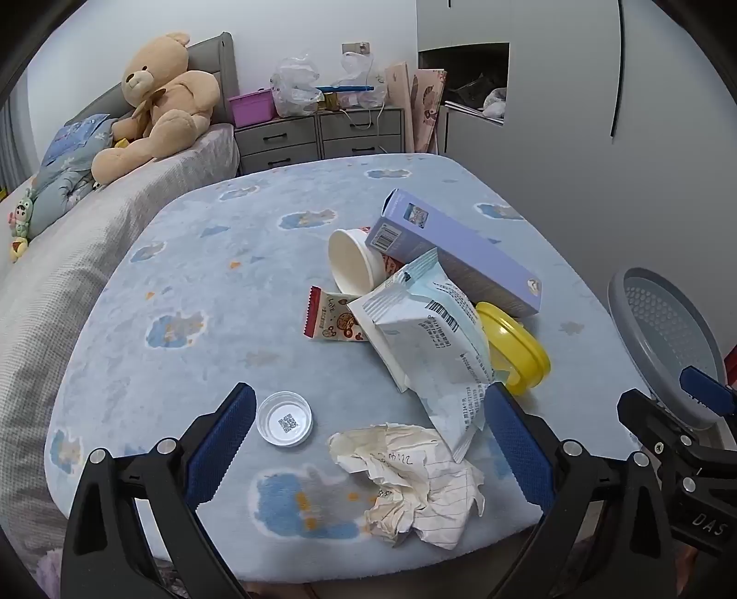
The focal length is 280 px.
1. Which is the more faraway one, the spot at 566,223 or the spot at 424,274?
The spot at 566,223.
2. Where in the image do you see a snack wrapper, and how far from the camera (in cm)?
330,318, 22.4 centimetres
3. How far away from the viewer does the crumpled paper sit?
13.2 centimetres.
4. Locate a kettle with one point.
No kettle in this image.
